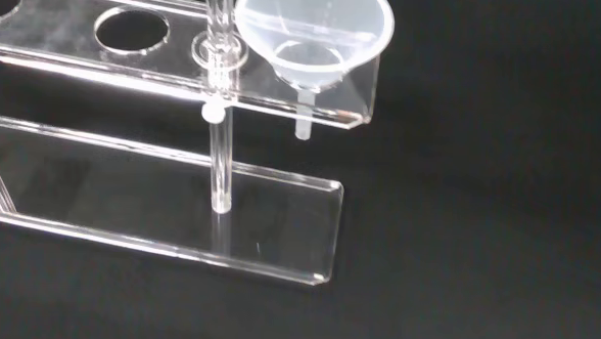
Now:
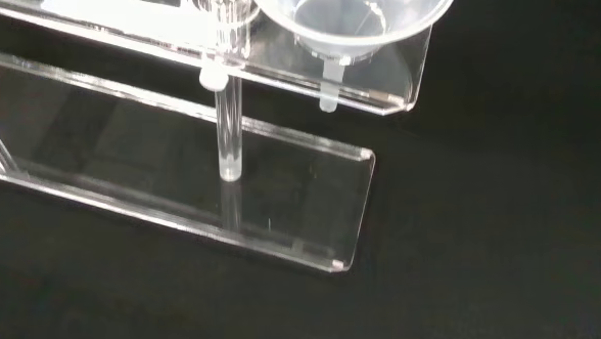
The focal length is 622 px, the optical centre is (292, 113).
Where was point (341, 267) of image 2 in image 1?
[322, 279]
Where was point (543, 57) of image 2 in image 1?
[476, 103]
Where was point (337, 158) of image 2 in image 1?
[311, 190]
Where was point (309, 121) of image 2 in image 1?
[284, 162]
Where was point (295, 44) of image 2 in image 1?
[276, 80]
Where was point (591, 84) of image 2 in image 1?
[517, 122]
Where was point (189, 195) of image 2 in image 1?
[186, 227]
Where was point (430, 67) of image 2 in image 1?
[384, 114]
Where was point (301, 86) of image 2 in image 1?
[282, 110]
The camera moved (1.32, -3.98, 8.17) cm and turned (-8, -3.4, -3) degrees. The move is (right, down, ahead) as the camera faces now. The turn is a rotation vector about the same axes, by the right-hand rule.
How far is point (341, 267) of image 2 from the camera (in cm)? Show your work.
Same point in image 1: (322, 279)
Lens distortion: small
Without the rotation = (322, 279) rotated by (8, 3.4, 3) degrees = (352, 192)
Disparity in y = 192 − 267 = -75 px
Pixels from centre = 192 − 113 = 79 px
Depth = (focal length × move down − pixels from centre × move ahead) / disparity = (622 × (-3.98) − 79 × 8.17) / (-75) = (-2475.56 − 645.43) / (-75) = -3120.99 / (-75) = 41.6 cm
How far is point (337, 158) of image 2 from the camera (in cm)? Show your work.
Same point in image 1: (311, 190)
Lens distortion: small
Without the rotation = (311, 190) rotated by (8, 3.4, 3) degrees = (346, 105)
Disparity in y = 105 − 158 = -53 px
Pixels from centre = 105 − 113 = -8 px
Depth = (focal length × move down − pixels from centre × move ahead) / disparity = (622 × (-3.98) − (-8) × 8.17) / (-53) = (-2475.56 − (-65.36)) / (-53) = -2410.2 / (-53) = 45.5 cm
